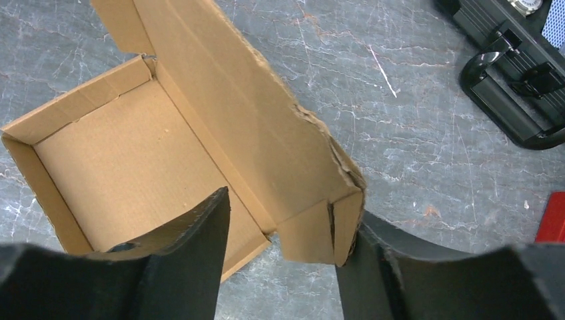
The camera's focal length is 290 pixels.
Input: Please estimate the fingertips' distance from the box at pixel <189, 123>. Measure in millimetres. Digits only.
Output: 167
